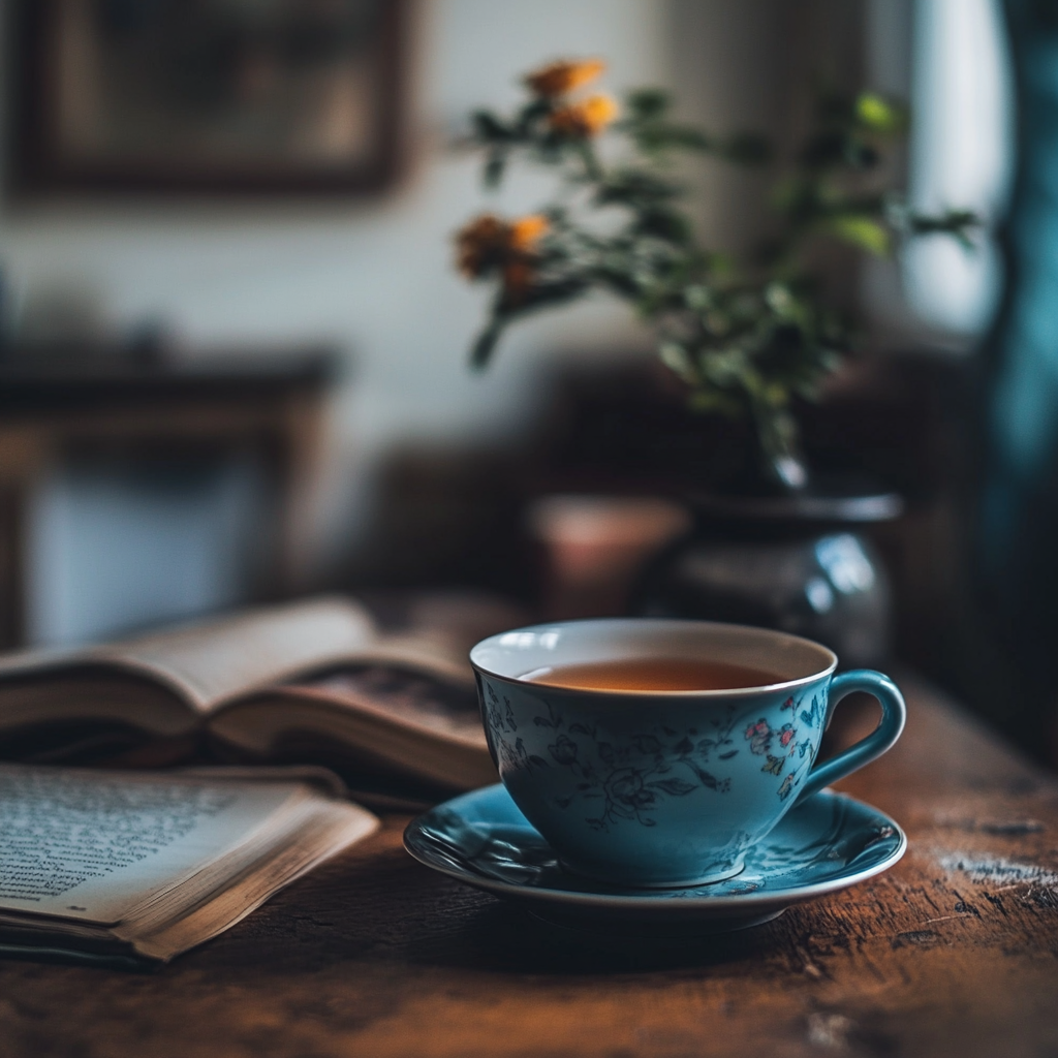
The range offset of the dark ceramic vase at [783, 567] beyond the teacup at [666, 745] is 8 inches.
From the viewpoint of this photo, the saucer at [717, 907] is 20 inches away.
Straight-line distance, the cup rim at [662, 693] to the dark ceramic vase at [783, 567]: 8 inches.
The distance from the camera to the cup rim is 20 inches.
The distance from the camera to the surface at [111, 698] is 27 inches.
